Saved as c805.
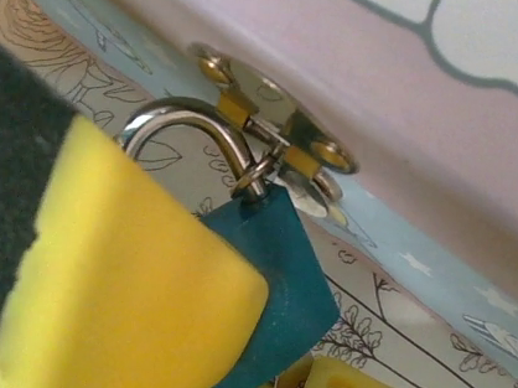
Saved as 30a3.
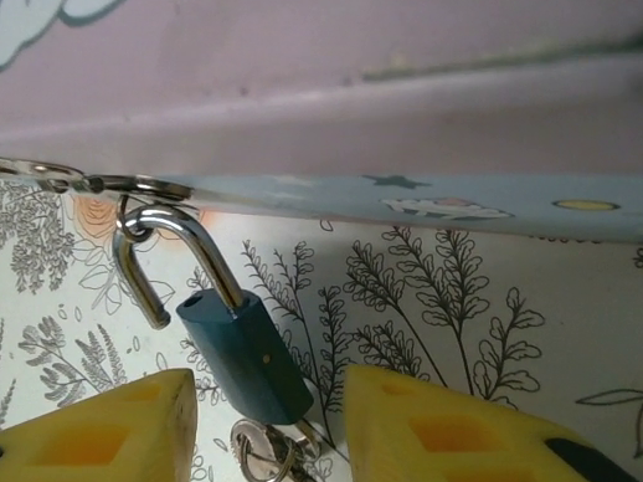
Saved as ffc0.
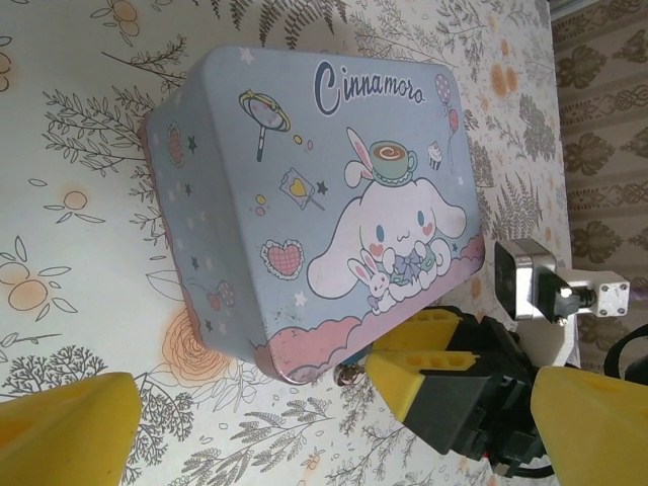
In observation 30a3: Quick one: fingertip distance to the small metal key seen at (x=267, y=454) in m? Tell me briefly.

My estimate: 0.027 m.

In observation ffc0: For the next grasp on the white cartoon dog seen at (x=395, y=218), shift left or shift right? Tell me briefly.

right

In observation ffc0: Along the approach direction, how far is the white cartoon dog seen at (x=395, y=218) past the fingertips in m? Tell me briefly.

0.111 m along the approach axis.

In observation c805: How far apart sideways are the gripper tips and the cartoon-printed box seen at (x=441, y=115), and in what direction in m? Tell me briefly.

About 0.011 m to the right, I think.

